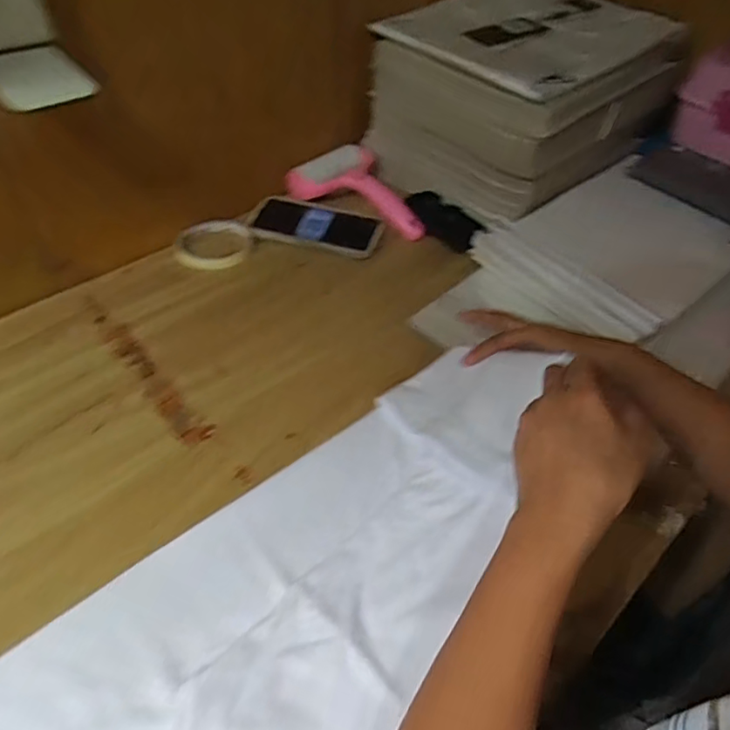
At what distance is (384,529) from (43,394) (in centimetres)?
34.3

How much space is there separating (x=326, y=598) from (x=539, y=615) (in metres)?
0.185

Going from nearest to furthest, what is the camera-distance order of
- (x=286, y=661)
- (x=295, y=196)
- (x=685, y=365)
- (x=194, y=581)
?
1. (x=286, y=661)
2. (x=194, y=581)
3. (x=685, y=365)
4. (x=295, y=196)

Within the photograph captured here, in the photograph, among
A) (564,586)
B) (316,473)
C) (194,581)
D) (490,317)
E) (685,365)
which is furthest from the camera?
(685,365)

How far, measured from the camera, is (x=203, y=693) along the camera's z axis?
1.182 feet

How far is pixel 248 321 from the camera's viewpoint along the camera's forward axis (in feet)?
2.045

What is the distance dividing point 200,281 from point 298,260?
0.116m

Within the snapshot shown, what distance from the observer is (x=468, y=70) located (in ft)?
2.099

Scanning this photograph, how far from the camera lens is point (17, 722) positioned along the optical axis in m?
0.352

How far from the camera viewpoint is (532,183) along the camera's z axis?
2.180ft

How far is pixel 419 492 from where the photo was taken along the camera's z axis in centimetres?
45.8

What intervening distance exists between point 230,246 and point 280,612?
0.444 m

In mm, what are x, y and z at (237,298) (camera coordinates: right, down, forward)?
(-142, -74, 641)

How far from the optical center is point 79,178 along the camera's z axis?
587mm

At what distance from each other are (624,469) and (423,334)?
33.4cm

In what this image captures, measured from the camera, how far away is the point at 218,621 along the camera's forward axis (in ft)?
1.308

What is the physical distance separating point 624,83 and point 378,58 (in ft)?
1.007

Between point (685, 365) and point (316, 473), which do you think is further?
point (685, 365)

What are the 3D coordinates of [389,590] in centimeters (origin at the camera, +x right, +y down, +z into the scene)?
(1.8, 16.4, 40.5)

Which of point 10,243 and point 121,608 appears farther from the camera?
point 10,243

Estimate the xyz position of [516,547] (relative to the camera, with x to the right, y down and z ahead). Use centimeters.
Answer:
(7.8, 9.4, 28.5)

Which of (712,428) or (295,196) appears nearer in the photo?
(712,428)

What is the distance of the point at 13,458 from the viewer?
48.7 centimetres
